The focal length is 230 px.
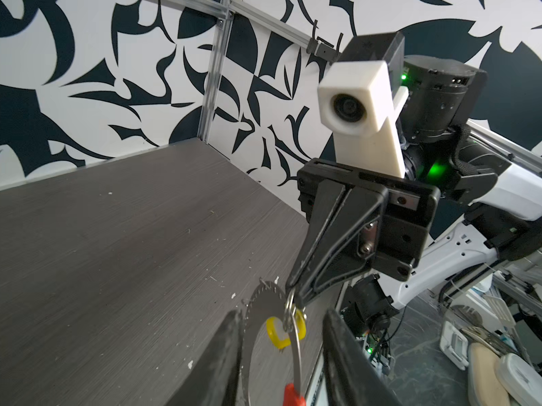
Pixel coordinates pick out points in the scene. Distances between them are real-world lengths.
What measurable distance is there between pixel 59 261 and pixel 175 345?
0.26 metres

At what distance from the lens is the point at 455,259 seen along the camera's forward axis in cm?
39.1

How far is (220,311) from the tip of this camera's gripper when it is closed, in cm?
41.9

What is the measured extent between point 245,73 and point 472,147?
72.2 cm

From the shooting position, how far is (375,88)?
0.342ft

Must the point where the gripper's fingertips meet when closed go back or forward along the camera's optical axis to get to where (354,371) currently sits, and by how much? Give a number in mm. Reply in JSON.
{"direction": "back", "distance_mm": 32}

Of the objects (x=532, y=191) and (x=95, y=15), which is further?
(x=95, y=15)

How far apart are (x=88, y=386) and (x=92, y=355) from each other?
0.121 feet

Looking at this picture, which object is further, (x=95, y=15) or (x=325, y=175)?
(x=95, y=15)

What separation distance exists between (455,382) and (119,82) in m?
1.08

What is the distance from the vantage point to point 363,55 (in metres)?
0.11

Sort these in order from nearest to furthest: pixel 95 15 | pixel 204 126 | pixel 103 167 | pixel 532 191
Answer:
pixel 532 191
pixel 95 15
pixel 103 167
pixel 204 126

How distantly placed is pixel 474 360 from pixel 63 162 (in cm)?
112.9

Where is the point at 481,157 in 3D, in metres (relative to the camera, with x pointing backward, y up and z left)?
(-0.228, 0.045, -0.222)

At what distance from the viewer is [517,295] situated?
3.010 feet

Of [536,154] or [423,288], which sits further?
[536,154]

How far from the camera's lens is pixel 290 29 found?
0.63 metres

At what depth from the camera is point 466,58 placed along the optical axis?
48.7cm

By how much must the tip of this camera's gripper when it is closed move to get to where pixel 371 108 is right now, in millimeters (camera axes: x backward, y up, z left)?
(-12, 91, -46)

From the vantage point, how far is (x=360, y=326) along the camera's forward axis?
500 millimetres

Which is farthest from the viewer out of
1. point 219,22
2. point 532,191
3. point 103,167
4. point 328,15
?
point 219,22

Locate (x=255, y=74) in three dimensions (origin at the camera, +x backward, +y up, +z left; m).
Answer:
(-0.759, 0.408, 0.049)

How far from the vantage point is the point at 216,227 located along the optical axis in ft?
2.04

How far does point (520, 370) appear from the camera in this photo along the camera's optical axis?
513mm

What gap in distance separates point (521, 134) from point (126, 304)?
35.14 inches

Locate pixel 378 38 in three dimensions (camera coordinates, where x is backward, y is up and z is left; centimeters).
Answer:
(-11.6, 8.2, -5.8)

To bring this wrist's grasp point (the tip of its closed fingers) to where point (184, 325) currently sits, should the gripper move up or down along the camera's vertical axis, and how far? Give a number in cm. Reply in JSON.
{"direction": "down", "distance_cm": 16.2}
